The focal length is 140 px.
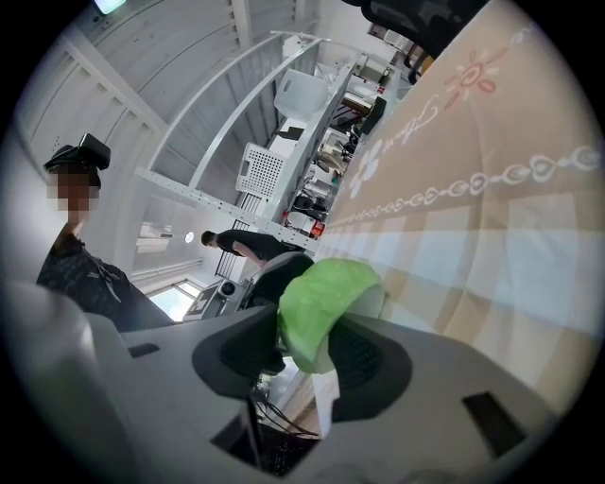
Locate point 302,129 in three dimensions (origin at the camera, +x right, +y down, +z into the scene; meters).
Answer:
(-0.008, -0.597, 0.670)

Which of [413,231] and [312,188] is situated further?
[312,188]

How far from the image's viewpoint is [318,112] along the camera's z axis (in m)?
0.617

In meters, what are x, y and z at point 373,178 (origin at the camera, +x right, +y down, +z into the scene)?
(0.148, -0.127, 0.268)

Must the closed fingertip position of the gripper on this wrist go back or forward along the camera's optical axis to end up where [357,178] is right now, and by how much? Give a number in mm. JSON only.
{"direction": "forward", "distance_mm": 276}

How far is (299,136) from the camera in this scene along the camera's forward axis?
0.709m

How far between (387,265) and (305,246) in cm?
47.0

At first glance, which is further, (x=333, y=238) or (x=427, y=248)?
(x=333, y=238)

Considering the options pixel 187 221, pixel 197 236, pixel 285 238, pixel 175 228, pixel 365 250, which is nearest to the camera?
pixel 365 250

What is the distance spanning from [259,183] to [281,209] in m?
0.170

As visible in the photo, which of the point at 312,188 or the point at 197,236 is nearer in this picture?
the point at 312,188

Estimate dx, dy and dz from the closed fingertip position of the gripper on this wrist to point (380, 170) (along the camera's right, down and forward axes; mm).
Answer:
(159, -188, 140)

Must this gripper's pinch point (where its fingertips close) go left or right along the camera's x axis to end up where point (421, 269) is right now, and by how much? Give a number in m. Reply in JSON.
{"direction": "right", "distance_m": 0.104}

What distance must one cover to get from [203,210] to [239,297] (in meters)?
7.599

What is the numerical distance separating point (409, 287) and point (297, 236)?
51.4 centimetres

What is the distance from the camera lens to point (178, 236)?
15.225 ft

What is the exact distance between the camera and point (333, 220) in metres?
0.489

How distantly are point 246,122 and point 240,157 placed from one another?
24.2 cm

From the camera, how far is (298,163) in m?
0.616

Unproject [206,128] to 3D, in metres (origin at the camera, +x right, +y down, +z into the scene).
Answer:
(-0.768, -0.876, 0.824)

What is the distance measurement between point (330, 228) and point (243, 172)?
507 mm

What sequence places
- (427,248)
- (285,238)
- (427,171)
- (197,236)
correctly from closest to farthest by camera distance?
1. (427,248)
2. (427,171)
3. (285,238)
4. (197,236)

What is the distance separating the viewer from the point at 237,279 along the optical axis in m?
6.668

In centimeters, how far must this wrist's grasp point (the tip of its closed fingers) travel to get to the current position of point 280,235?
50.1

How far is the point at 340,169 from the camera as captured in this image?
3571mm

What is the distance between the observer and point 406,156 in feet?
0.549

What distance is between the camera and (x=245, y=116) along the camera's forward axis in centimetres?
68.3
